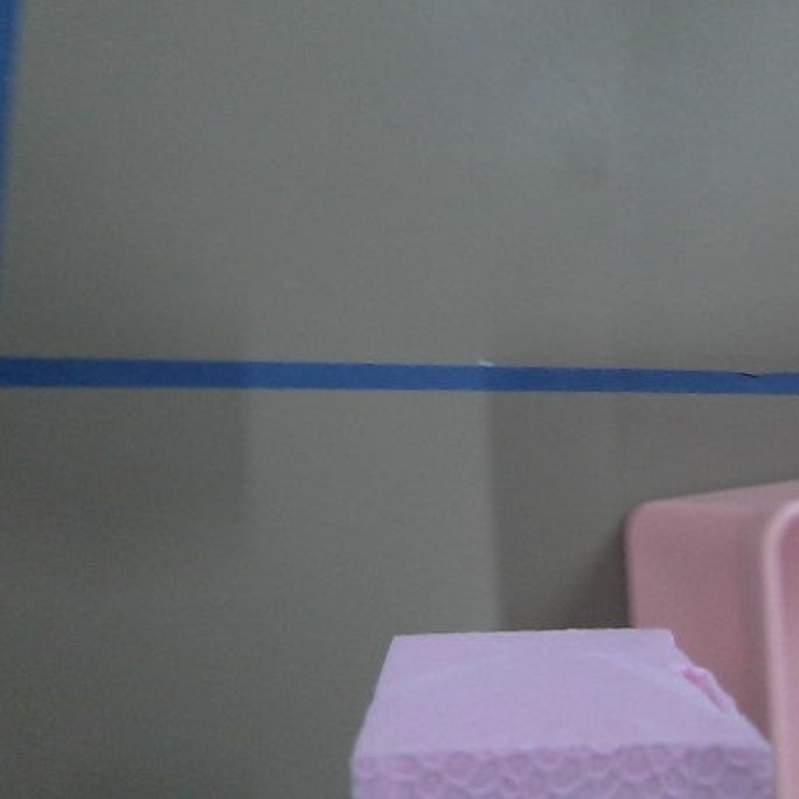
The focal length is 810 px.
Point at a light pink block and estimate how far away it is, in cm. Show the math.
Position in the image: (562, 712)
Endpoints: (368, 714), (738, 714)
Apparent size = 738 - 368 = 370 px
Real size ≈ 6.1 cm
Distance from the camera = focal length × real size / apparent size = 810 × 6.1 / 370 = 13.4 cm
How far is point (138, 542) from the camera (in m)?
0.276
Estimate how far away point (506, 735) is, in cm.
12.6
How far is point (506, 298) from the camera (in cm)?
32.6
